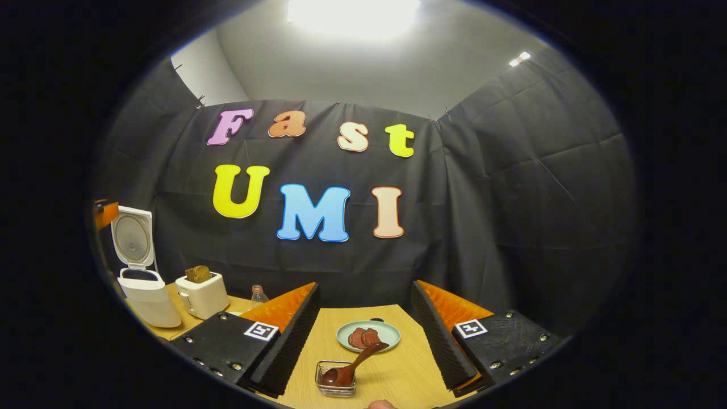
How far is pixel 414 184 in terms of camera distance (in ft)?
3.29

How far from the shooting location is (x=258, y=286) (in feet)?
1.29

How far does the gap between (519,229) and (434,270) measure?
47.6 cm

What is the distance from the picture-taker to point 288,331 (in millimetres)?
71

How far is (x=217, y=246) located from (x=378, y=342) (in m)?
0.87

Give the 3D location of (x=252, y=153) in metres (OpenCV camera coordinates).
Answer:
(-0.613, -0.331, 0.823)

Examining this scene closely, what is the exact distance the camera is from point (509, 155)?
60.7 cm

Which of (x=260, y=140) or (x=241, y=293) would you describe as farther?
(x=260, y=140)

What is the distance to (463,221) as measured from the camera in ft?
2.65

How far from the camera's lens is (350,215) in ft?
2.94

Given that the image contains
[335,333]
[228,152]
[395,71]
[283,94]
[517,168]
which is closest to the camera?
[335,333]

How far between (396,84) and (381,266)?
2340mm

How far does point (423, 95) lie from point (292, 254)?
8.150 feet

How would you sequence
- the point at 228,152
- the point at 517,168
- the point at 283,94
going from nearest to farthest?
the point at 517,168 → the point at 228,152 → the point at 283,94

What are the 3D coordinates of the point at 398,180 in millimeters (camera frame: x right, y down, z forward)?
(187, -166, 998)

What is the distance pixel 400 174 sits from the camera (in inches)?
39.87

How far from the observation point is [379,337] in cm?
42.9

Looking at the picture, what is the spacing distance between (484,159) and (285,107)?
1214 mm

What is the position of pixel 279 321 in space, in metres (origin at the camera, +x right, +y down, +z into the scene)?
(-0.051, 0.076, 0.079)

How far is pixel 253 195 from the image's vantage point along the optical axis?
2.598 ft

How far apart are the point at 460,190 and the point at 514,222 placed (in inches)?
14.67

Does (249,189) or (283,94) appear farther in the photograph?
(283,94)

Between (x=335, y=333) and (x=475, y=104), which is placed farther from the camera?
(x=475, y=104)
